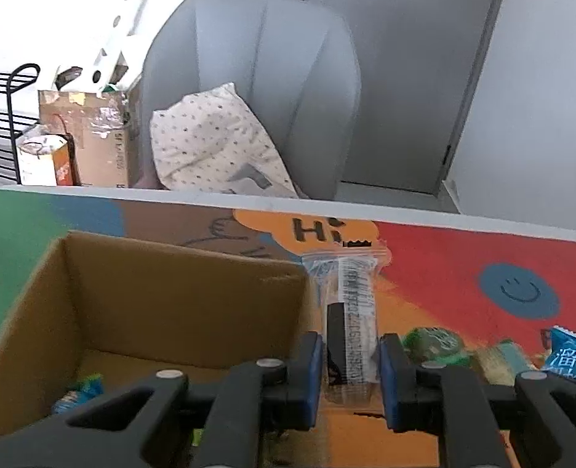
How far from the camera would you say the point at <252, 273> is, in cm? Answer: Roughly 26.2 centimeters
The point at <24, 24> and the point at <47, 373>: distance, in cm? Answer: Roughly 202.6 centimeters
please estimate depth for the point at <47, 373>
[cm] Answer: Roughly 23.5 centimeters
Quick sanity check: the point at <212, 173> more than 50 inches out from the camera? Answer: No
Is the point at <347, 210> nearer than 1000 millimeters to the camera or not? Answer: Yes
